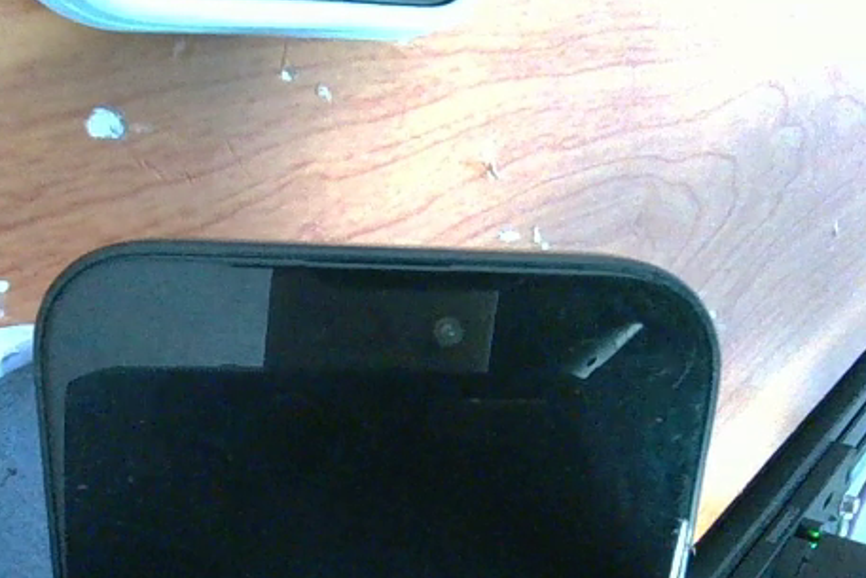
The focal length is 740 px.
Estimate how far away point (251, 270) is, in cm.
7.7
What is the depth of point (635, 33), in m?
0.17
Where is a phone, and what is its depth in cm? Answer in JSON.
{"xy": [372, 491], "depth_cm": 8.1}
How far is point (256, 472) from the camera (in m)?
0.08
